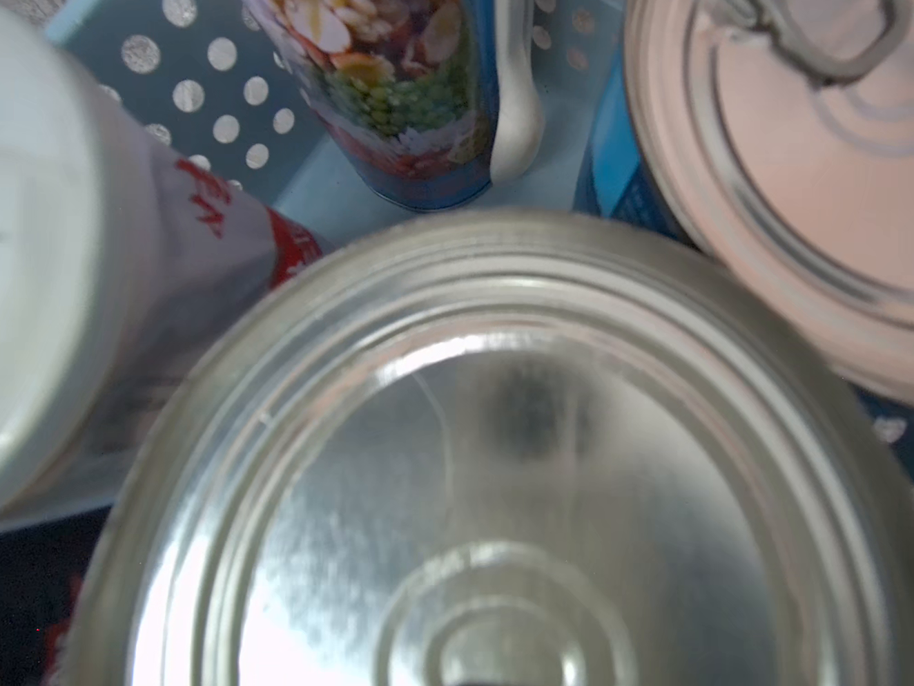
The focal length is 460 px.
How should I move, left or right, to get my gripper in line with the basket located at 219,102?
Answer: Left.
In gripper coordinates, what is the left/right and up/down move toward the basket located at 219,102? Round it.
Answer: Left 9 cm / up 8 cm.
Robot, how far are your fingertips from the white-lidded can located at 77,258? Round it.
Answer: 9 cm.
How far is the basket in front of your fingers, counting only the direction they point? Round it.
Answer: 8 cm.
